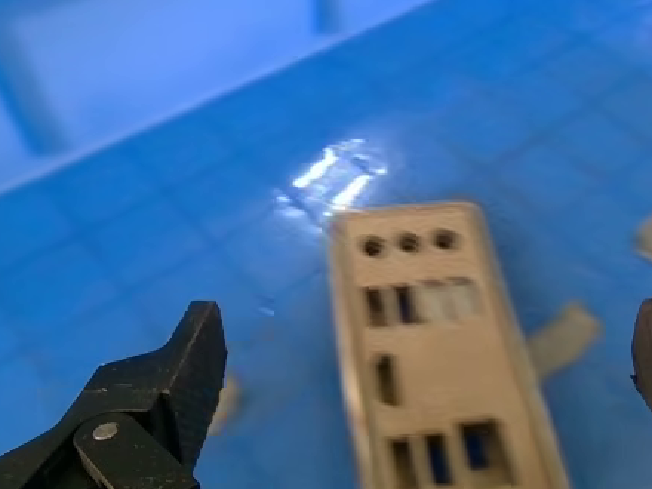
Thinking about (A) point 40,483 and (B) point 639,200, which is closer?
(A) point 40,483

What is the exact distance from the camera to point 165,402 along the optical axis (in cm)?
12.1

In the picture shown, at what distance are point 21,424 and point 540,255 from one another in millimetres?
194

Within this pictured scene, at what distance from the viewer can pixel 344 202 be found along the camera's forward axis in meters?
0.271

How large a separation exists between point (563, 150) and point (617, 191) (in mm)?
31

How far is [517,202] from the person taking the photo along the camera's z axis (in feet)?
0.870

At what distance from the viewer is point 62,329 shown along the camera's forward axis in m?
0.239

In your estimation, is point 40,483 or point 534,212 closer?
point 40,483

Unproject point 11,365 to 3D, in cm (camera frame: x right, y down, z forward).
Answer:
(-10.8, 4.2, 23.1)

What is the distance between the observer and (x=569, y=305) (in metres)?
0.233

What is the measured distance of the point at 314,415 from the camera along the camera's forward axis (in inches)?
8.41

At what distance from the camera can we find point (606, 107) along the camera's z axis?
295mm

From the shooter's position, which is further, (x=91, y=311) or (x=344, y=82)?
(x=344, y=82)

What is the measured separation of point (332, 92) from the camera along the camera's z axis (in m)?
0.314

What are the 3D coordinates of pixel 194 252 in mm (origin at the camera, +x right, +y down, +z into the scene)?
(-51, 3, 259)
